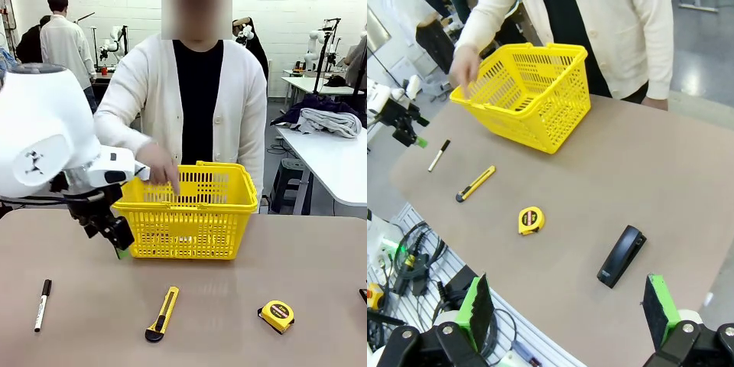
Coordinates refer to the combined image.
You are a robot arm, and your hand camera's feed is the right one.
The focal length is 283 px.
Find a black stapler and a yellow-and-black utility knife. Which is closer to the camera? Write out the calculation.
Black stapler: pixel (621, 255), depth ~ 48.8 cm
Yellow-and-black utility knife: pixel (475, 184), depth ~ 77.5 cm
Depths: 48.8 < 77.5
Closer to the camera: black stapler
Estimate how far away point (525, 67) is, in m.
0.817
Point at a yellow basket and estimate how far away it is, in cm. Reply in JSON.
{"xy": [525, 94], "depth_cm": 91.0}
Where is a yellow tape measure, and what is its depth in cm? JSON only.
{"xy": [530, 220], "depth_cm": 62.8}
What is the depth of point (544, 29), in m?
0.789
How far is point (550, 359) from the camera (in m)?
0.603
